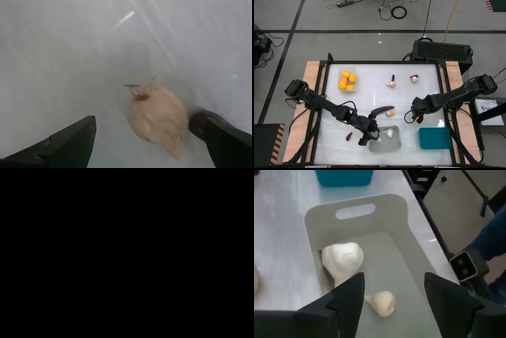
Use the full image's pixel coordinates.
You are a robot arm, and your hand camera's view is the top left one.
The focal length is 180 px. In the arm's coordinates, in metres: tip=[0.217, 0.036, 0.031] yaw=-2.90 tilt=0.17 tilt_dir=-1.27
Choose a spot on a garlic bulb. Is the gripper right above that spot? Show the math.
Garlic bulb: at (157, 117)
Where the gripper would land: (151, 121)
Offset right in the picture: about 0.004 m
Offset up in the picture: about 0.002 m
Picture right, in the arm's axes = (cos(yaw), sin(yaw)) = (cos(-2.90), sin(-2.90)) = (-0.971, -0.239)
Picture up, in the arm's axes = (-sin(yaw), cos(yaw)) = (0.239, -0.971)
Move = offset right * picture right + offset up * picture up = 0.004 * (-0.971, -0.239) + 0.002 * (0.239, -0.971) = (-0.003, -0.003) m
Goal = tip + move = (0.217, 0.036) + (-0.003, -0.003) = (0.214, 0.033) m
Length of the move = sqrt((-0.003)^2 + (-0.003)^2) = 0.004 m
Lined up (within 0.02 m)? 0.004 < 0.02, so yes
